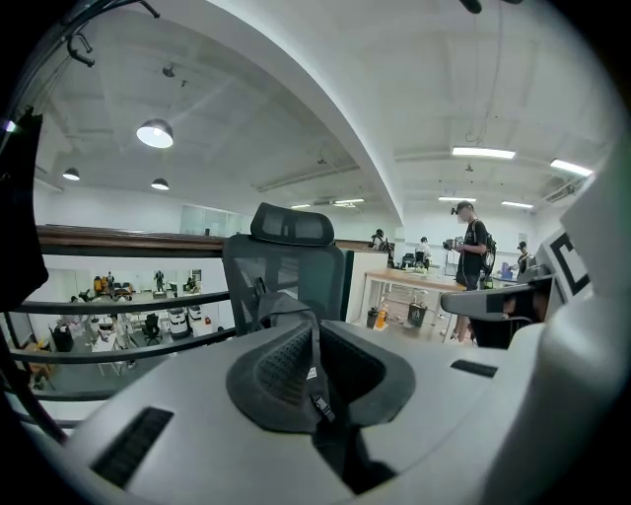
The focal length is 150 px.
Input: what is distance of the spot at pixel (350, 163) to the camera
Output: 3.72 m
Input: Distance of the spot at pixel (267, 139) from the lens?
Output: 2.91 m
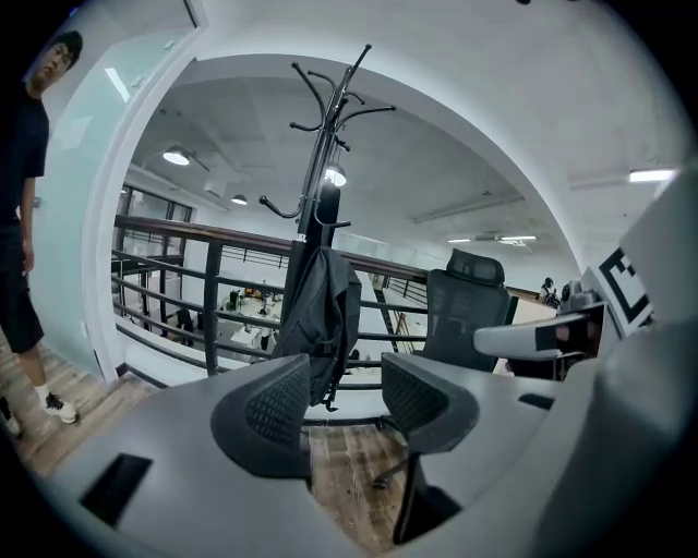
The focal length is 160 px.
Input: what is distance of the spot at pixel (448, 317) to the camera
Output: 0.75 m
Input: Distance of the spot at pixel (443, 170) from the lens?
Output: 2.94 m
